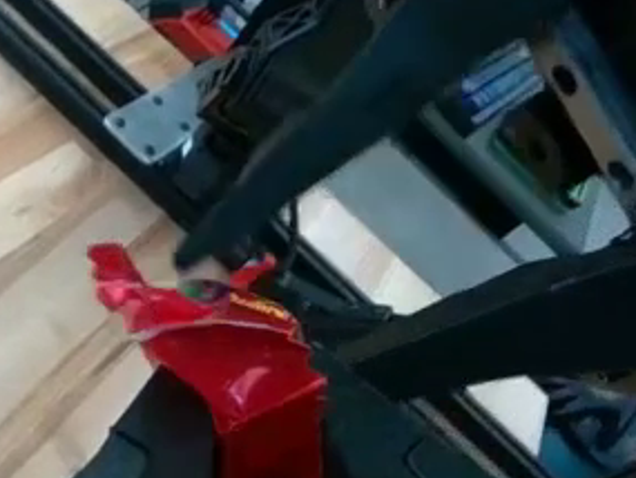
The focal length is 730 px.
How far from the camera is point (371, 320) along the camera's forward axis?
515 mm

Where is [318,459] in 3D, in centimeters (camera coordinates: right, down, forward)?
(0.0, 2.3, 7.5)

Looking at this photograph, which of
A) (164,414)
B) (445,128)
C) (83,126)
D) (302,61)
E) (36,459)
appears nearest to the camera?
(164,414)

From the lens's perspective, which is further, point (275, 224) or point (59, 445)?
point (275, 224)

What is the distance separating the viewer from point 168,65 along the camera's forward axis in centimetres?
64.8

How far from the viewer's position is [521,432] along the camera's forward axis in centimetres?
63.5

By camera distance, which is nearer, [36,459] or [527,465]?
[36,459]

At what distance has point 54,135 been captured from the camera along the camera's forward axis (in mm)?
509

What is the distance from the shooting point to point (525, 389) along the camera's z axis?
0.68 m

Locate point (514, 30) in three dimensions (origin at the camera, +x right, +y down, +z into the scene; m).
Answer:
(0.030, -0.033, 0.120)

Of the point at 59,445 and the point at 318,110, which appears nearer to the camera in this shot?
the point at 318,110

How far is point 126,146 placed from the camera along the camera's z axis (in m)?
0.52

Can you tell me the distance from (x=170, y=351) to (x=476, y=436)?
536 mm

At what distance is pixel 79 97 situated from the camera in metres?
0.53

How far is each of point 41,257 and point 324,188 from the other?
1.013 feet

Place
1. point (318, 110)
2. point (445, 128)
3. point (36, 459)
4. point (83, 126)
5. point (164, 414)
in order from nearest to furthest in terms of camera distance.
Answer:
point (164, 414) < point (318, 110) < point (36, 459) < point (83, 126) < point (445, 128)

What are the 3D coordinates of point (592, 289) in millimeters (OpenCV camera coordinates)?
(42, 8, 124)

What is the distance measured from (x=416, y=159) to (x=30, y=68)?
43.9 cm

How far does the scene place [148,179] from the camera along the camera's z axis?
529mm

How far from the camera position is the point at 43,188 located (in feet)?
1.55

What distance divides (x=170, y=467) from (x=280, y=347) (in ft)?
0.10

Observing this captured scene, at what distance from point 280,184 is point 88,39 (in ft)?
1.65

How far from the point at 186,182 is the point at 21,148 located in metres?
0.12
